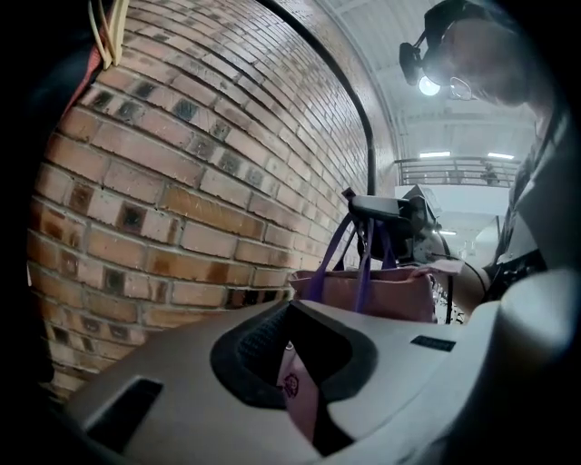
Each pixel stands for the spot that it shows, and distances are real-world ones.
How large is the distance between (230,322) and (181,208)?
0.836 ft

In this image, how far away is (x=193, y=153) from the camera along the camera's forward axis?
0.732 feet

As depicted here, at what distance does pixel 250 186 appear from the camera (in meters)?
0.323

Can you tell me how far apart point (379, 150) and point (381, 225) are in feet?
6.256

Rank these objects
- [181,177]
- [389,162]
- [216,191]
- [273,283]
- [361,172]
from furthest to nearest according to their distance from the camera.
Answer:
[389,162] > [361,172] > [273,283] > [216,191] > [181,177]

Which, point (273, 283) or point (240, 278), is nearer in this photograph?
point (240, 278)

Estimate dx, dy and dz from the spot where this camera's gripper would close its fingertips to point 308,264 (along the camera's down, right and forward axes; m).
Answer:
(0.071, 0.057, 0.404)

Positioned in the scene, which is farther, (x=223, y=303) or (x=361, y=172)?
(x=361, y=172)

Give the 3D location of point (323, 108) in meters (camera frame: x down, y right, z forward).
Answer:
(-0.605, 0.158, 0.525)

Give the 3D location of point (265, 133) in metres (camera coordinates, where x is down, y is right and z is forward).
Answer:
(-0.281, -0.073, 0.335)

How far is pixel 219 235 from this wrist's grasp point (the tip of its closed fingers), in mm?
244

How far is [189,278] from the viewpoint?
240 millimetres

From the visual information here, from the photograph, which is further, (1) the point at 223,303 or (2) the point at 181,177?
(1) the point at 223,303

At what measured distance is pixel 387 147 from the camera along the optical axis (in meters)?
2.076

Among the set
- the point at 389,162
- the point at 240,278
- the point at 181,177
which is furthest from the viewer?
the point at 389,162

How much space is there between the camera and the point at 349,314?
81 millimetres

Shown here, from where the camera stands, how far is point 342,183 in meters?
0.678

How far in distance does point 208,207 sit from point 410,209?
1.216 feet

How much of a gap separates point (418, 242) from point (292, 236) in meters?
0.335

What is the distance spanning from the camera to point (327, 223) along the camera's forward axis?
59.0 cm

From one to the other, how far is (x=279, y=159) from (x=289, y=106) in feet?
0.740

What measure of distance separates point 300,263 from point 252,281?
7.42 inches

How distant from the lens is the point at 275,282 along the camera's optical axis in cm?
40.6

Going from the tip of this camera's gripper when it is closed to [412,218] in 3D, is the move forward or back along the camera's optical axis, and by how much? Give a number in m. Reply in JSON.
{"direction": "forward", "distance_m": 0.061}

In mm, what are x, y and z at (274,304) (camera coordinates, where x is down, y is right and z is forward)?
(56, -13, 99)

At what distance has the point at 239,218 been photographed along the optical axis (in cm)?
31.2

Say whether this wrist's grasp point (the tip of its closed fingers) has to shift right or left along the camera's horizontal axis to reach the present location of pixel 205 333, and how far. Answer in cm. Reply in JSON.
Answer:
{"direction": "left", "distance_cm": 5.3}
